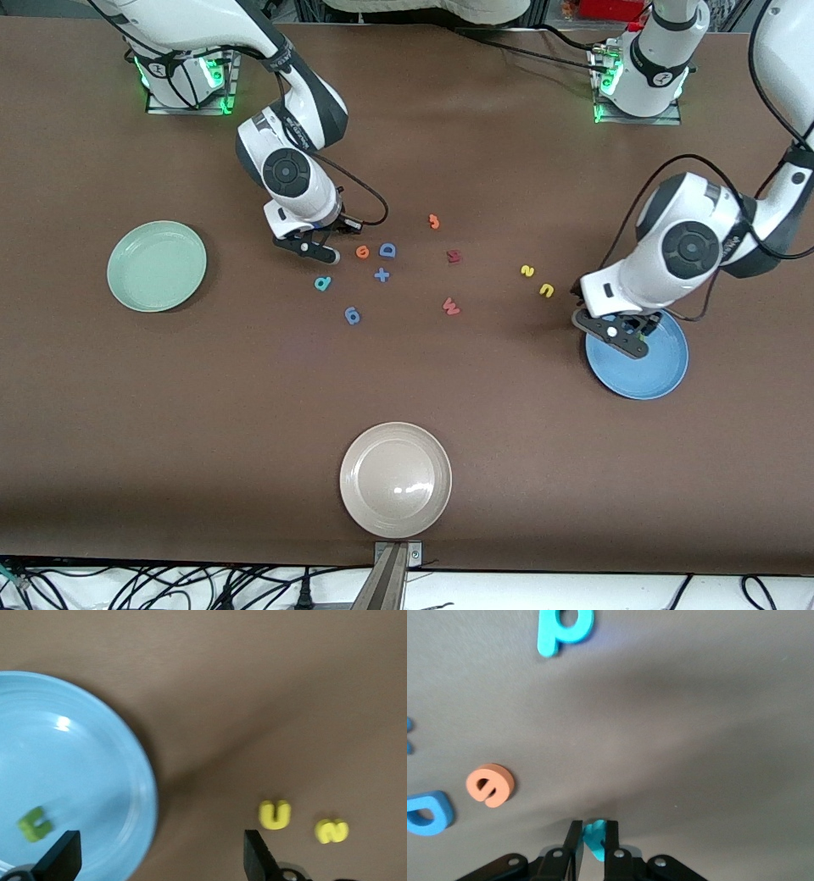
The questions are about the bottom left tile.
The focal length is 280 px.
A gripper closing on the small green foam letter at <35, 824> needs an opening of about 0.022 m.
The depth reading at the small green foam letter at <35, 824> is 0.225 m.
